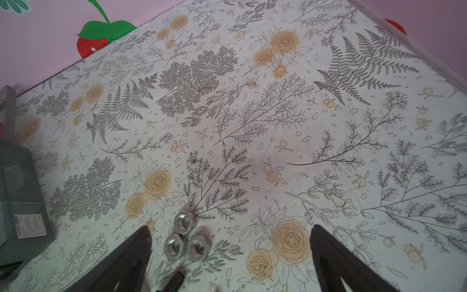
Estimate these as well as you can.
For the fingers to line up with the floral table cover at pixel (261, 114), the hand should shift 4.3 cm to the right.
The lateral offset of the silver nut at pixel (200, 245) from the gripper fingertips is 3.7 cm to the left.
From the hand camera's perspective, the floral table cover is offset from the gripper centerline by 1.7 cm up.
